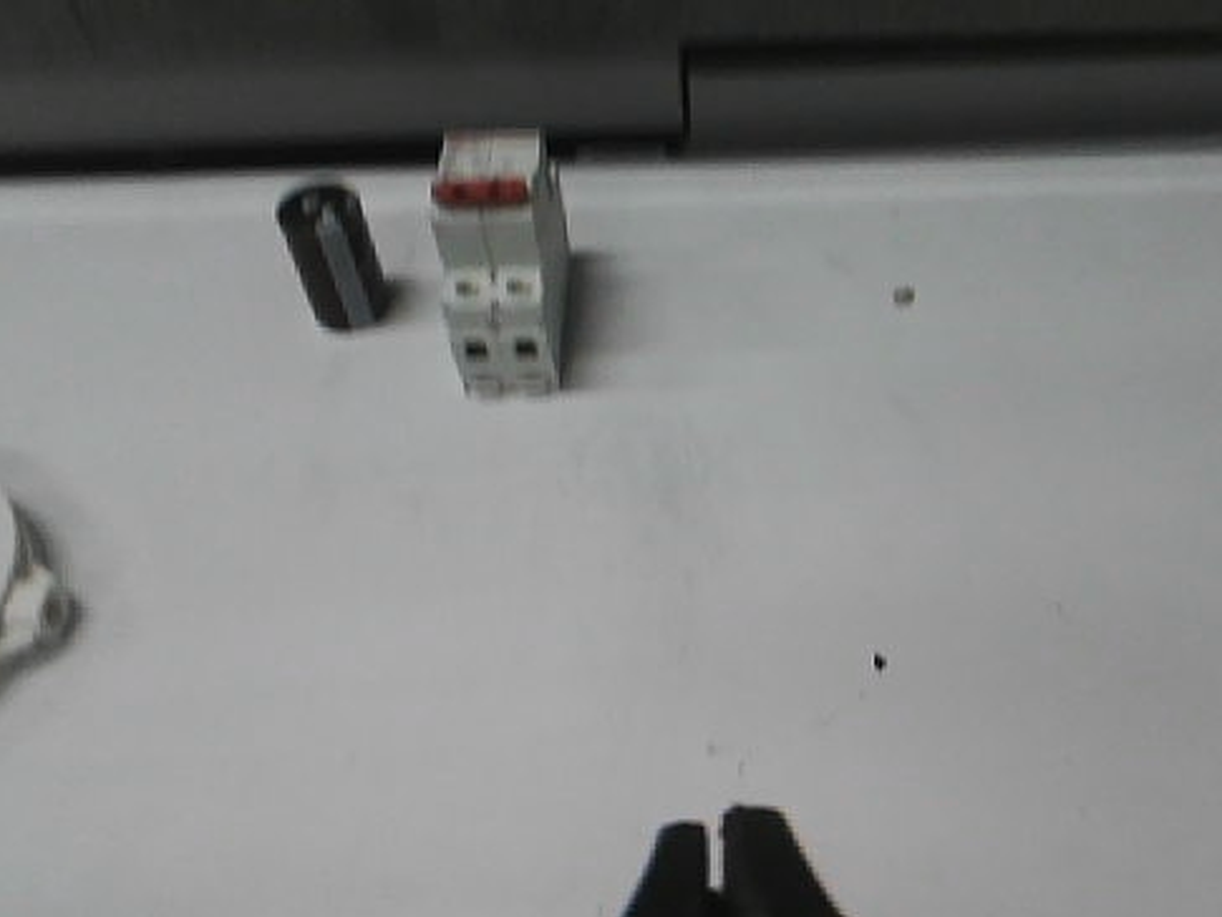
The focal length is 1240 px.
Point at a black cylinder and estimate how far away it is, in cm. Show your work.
Pixel: (323, 225)
Endpoints: (297, 267), (372, 244)
Size in the image = sqrt((372 - 297)^2 + (267 - 244)^2) = 78 px
Physical size: about 2.8 cm
Distance from the camera = focal length * physical size / size in the image = 1240 * 2.8 / 78 = 44.5 cm
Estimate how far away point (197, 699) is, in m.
0.383
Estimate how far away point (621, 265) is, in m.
0.503
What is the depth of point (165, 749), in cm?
37.1
